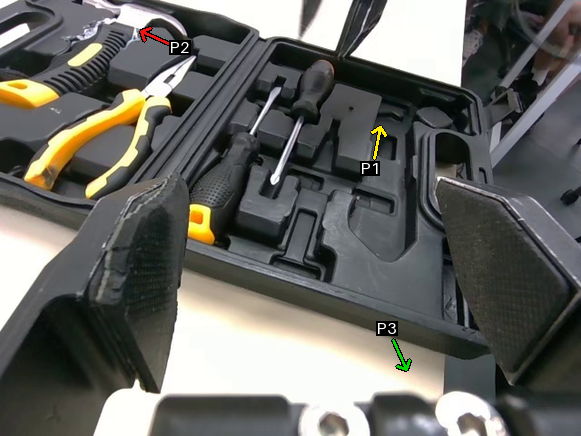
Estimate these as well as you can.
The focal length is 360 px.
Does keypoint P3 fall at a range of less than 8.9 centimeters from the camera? No
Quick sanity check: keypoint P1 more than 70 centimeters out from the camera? No
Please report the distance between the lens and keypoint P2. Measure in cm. 28.4
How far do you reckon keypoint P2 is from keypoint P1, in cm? 20.6
